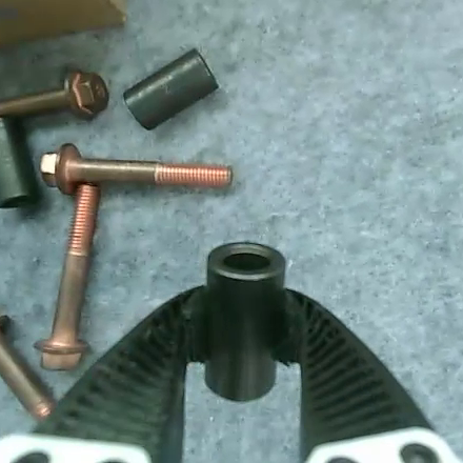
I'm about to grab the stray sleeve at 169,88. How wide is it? 0.7 inches
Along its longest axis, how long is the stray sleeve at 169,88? 1.4 inches
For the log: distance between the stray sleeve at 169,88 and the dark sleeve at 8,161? 2.8 inches
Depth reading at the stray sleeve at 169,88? 7.2 inches
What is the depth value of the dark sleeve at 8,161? 7.5 inches
